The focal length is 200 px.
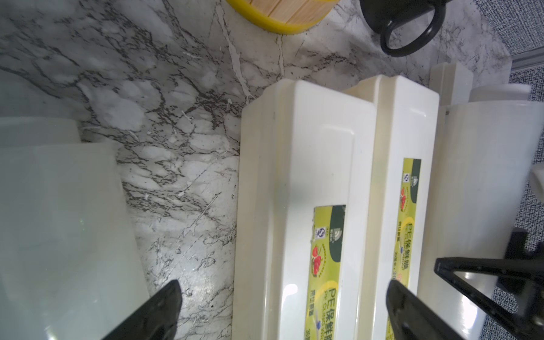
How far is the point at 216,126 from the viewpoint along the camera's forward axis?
181mm

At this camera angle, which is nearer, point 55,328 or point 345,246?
point 55,328

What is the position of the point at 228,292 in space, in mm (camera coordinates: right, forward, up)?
(-41, 198, -112)

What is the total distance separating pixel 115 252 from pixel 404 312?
5.79 inches

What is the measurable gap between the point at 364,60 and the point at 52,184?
0.30m

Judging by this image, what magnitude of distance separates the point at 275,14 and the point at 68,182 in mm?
181

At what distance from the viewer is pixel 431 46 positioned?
330 millimetres

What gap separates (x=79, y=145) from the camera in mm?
101

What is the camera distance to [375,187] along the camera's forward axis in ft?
0.53

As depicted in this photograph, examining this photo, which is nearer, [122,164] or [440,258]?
[122,164]

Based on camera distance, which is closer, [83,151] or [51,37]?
[83,151]

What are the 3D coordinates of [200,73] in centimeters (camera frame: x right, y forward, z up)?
(-5.8, 17.2, 7.4)

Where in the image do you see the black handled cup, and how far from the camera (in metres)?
(392, 1), 0.223 metres

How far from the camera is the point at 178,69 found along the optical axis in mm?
164

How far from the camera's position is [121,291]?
0.12m

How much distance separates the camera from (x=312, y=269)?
12.9 cm

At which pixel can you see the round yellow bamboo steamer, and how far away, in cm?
[280, 7], 16.8 cm

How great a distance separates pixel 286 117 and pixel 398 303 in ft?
0.33

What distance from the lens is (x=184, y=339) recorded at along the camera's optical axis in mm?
181
